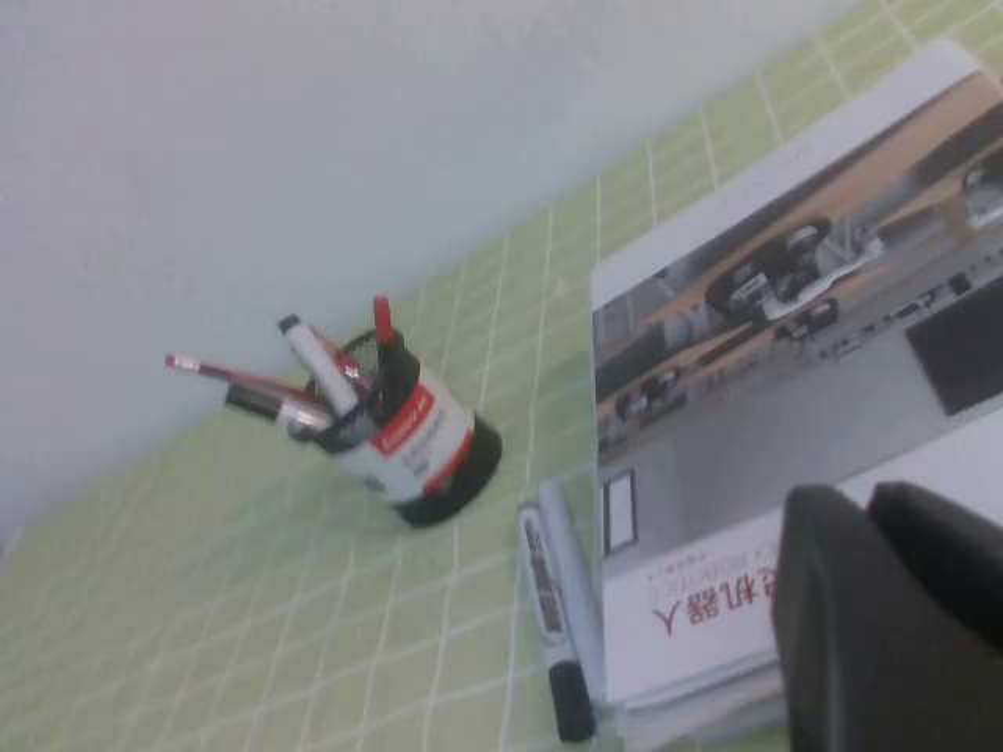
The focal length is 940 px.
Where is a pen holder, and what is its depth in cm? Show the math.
Pixel: (425, 447)
Endpoints: (365, 483), (439, 382)
Span in pixels = sqrt((439 - 365)^2 + (483 - 382)^2) = 125 px
Physical span: about 7.5 cm
Depth = focal length * physical span / span in pixels = 940 * 7.5 / 125 = 56.4 cm
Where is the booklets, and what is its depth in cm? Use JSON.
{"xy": [784, 361], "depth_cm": 37.2}
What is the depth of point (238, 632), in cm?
65.1
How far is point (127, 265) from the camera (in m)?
0.893
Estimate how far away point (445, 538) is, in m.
0.559
